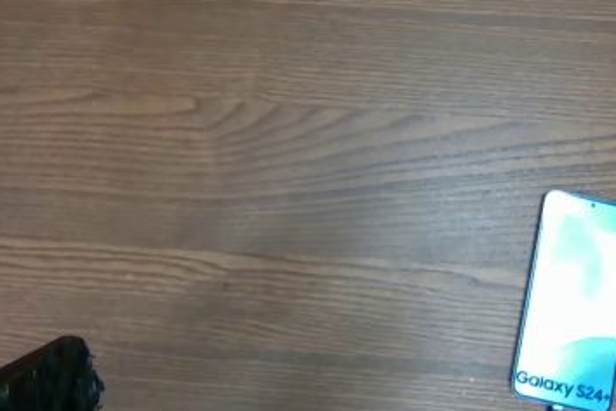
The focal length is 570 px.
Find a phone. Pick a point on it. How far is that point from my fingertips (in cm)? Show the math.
Where the fingertips would meet: at (366, 370), depth ≈ 9.5 cm
Phone: at (573, 314), depth ≈ 42.9 cm
Ahead = object depth - fingertip depth = 42.9 - 9.5 = 33.4 cm
Right of the fingertips ≈ 15.4 cm
Down from the fingertips ≈ 7.6 cm
Straight-line distance = √(ahead² + right² + down²) = √(33.4² + 15.4² + 7.6²) = 37.6 cm
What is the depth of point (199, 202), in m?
0.448
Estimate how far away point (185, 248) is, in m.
0.442
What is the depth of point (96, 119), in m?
0.460
